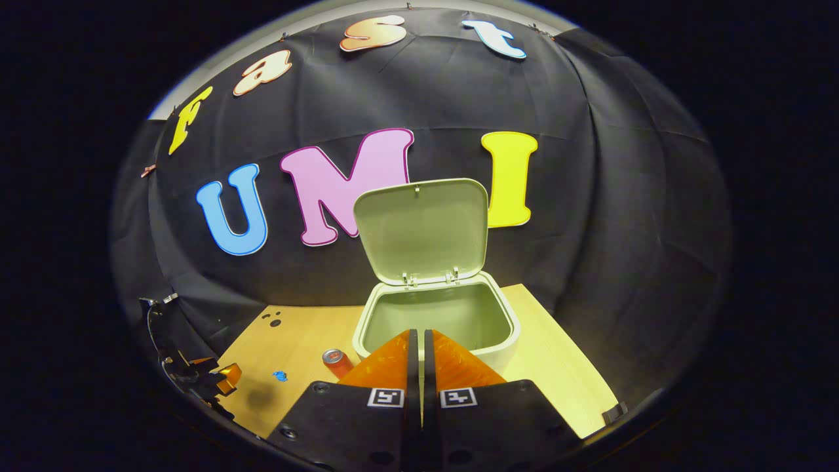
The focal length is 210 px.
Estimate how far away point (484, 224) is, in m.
0.326
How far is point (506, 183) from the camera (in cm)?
50.3
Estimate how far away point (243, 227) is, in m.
0.487
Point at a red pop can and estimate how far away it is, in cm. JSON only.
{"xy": [336, 361], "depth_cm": 37.1}
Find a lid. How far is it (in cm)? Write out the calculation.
Location: (421, 218)
Endpoints: (361, 238), (487, 226)
Size in the image = √((487 - 361)² + (238 - 226)²) = 127 px
True size ≈ 20.4 cm
Depth = focal length · true size / size in the image = 210 · 20.4 / 127 = 33.7 cm
